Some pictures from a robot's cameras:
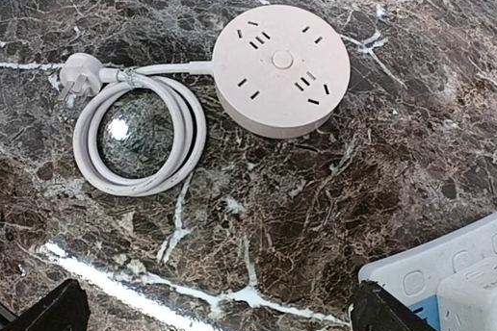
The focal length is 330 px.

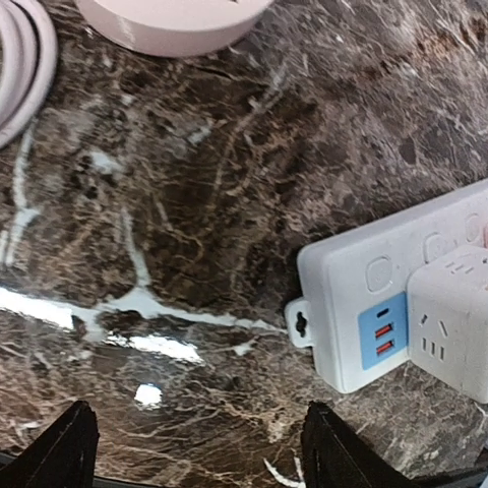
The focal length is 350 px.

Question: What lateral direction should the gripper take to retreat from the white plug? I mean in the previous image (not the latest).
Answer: Right.

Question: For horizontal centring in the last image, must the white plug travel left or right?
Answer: Left.

